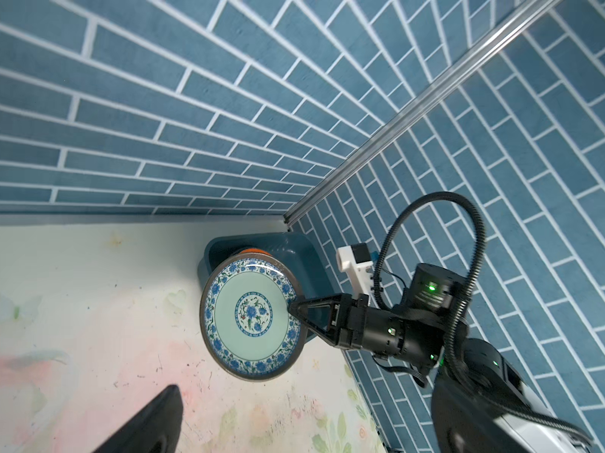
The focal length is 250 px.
distance from camera to the point at (73, 361) (cm): 32.5
depth of the point at (123, 372) (cm): 35.3
est. distance the point at (77, 202) to the point at (266, 85) (cm): 34.3
the point at (277, 53) depth estimate (cm): 35.6
front-most of the point at (191, 301), the point at (151, 439): point at (151, 439)
